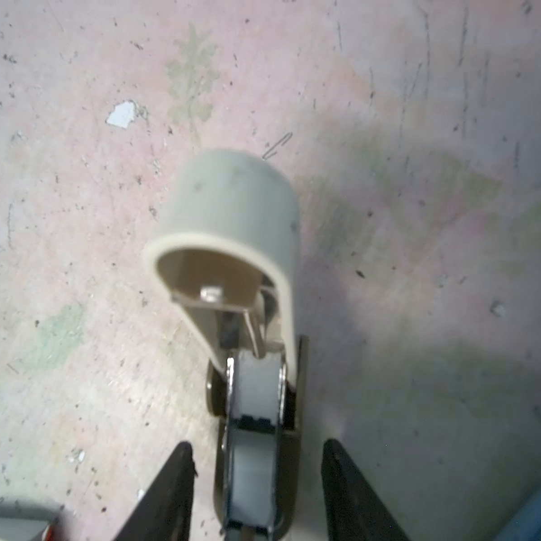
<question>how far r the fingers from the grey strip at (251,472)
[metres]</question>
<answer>0.005 m</answer>
